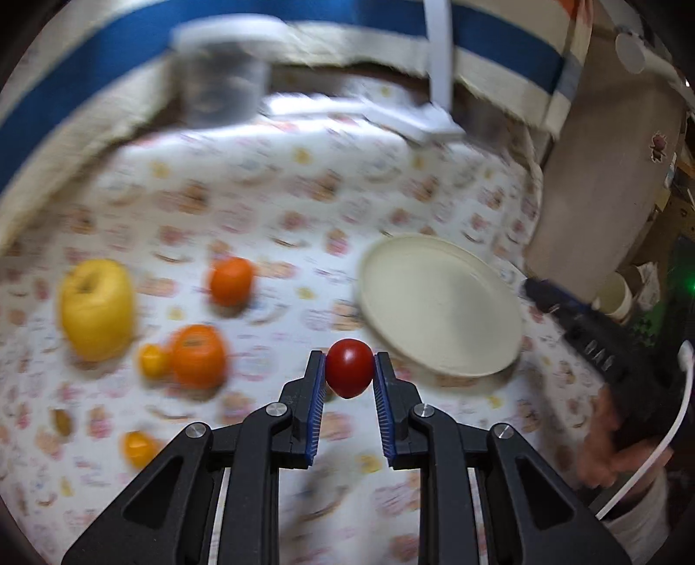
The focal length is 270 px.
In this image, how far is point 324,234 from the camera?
30.0cm

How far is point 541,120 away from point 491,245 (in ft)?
0.70

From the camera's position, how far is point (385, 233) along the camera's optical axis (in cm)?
33.2

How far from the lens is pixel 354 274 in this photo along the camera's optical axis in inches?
11.62

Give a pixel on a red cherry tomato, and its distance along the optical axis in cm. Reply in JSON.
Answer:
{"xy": [349, 367], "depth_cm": 11.1}

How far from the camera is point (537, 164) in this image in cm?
31.7

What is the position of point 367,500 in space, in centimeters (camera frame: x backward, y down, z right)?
(-14.1, 14.5, 1.5)

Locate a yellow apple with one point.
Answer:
[97, 309]

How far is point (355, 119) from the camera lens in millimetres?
251

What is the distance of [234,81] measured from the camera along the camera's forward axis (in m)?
0.16

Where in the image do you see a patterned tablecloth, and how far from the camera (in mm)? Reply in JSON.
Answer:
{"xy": [269, 208], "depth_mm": 253}

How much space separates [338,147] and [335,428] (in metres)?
0.24

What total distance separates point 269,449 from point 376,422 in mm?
146

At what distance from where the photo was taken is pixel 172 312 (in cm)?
21.9

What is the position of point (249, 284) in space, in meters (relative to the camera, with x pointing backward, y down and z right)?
(-0.226, -0.005, -0.086)

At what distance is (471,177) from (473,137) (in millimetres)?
71

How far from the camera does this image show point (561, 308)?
0.14 m

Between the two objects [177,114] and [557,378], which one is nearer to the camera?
[177,114]

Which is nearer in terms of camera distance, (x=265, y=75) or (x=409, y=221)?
(x=265, y=75)

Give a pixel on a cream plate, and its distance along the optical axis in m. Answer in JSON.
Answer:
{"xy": [439, 304], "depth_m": 0.279}

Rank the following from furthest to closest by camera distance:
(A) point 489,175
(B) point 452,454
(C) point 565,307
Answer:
(A) point 489,175 > (C) point 565,307 > (B) point 452,454
